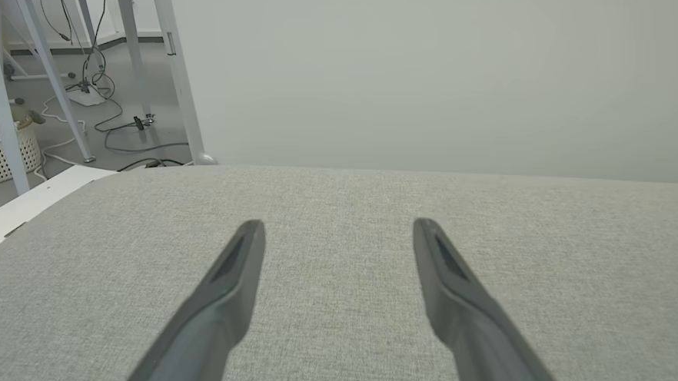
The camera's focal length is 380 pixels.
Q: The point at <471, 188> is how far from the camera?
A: Approximately 36.2 cm
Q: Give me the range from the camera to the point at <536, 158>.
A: Approximately 60.6 cm
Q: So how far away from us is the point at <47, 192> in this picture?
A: Approximately 72.5 cm
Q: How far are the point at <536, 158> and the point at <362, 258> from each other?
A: Approximately 45.9 cm
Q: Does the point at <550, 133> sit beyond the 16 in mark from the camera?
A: Yes
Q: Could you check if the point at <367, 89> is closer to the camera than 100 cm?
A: Yes
